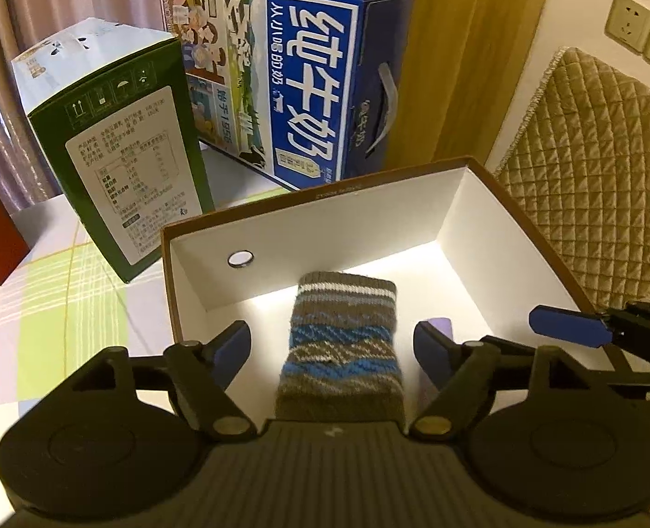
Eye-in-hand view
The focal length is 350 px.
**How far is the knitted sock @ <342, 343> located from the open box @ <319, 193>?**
114 millimeters

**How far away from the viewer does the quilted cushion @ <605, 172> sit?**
419 millimeters

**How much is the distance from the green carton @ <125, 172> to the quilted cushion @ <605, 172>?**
659 millimeters

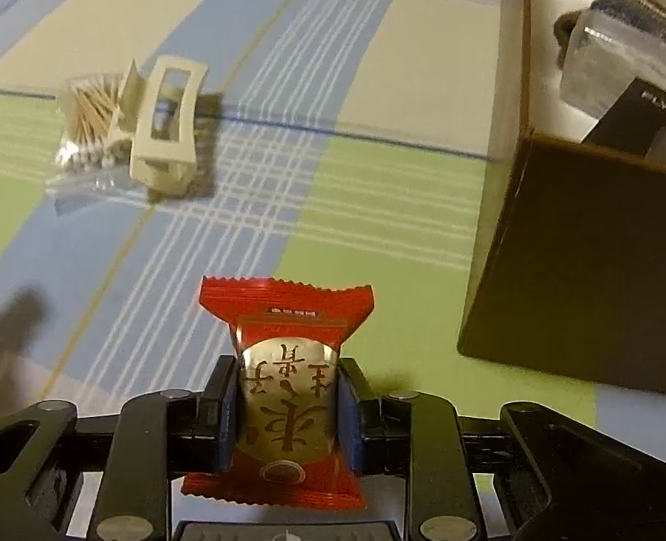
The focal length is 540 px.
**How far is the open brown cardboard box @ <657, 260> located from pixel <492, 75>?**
220 millimeters

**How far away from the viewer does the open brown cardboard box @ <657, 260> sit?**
142 millimeters

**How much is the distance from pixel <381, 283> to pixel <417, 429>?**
157 millimeters

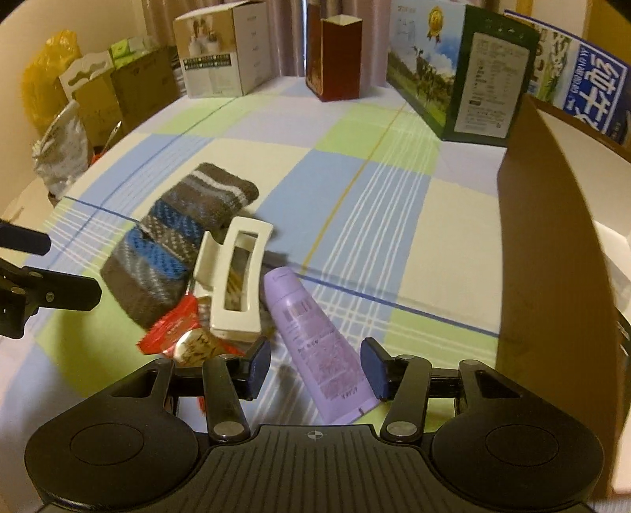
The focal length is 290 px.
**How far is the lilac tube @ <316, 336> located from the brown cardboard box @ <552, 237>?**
163 millimeters

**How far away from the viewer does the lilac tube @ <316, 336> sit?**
179 millimeters

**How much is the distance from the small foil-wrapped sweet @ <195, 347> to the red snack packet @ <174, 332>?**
18 millimeters

